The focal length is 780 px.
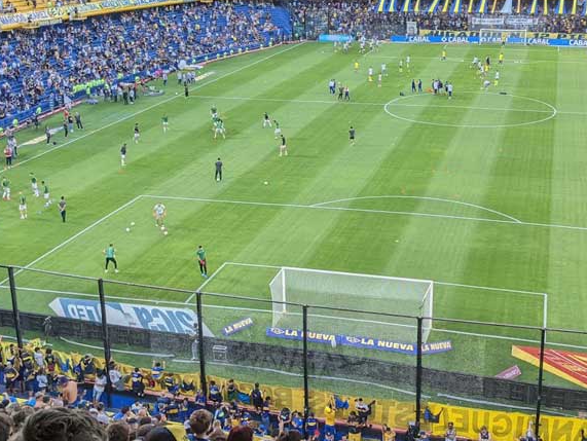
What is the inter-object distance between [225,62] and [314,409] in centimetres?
5160

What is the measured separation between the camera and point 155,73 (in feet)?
196

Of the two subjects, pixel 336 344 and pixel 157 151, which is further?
pixel 157 151

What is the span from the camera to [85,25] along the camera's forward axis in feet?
198

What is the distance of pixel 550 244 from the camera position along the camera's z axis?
27.6 meters

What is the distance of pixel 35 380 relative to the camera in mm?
17929

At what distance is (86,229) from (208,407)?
16086mm

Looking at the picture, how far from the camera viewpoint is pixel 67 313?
23.3 m

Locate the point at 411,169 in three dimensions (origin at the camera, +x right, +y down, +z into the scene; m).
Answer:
(5.60, -2.43, 36.31)

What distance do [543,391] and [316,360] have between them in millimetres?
5100

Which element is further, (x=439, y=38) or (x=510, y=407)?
(x=439, y=38)

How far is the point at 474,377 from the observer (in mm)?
16797

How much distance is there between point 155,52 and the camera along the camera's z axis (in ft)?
204

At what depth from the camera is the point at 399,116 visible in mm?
46084

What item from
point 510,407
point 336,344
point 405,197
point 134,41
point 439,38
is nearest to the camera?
point 510,407

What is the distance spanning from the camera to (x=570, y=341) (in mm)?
21408

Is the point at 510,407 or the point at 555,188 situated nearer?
the point at 510,407

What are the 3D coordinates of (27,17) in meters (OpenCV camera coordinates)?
(-17.93, -13.75, 53.65)

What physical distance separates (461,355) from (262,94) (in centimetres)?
3514

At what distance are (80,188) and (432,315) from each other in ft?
62.4

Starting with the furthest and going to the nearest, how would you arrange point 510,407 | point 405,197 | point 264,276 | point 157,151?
point 157,151 > point 405,197 > point 264,276 > point 510,407

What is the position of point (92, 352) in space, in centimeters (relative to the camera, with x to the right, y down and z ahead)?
(-475, 310, 1914)

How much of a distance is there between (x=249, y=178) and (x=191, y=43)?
112 feet
